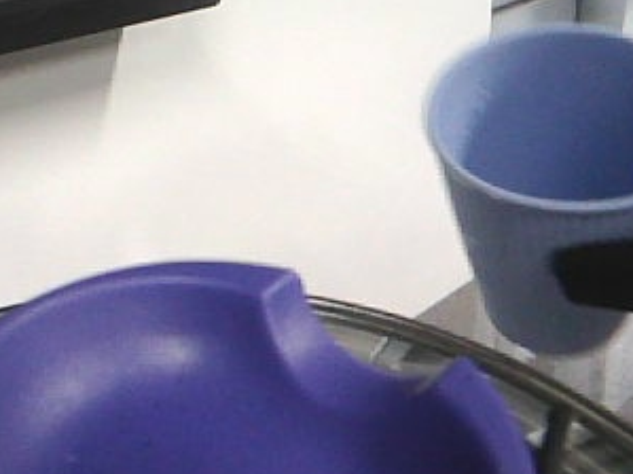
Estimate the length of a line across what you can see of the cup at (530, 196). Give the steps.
Physical size ≈ 10.2 cm
Opposite edges: (481, 293), (615, 33)
Size in the image = √((615 - 481)² + (293 - 33)²) = 292 px
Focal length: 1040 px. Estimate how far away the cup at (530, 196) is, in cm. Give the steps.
Distance from the camera = focal length × physical size / size in the image = 1040 × 10.2 / 292 = 36.3 cm
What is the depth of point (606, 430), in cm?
17.7
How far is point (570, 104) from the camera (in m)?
0.369
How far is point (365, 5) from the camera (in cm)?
68.1
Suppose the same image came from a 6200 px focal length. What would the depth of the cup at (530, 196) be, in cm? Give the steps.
Distance from the camera = focal length × physical size / size in the image = 6200 × 10.2 / 292 = 216.6 cm
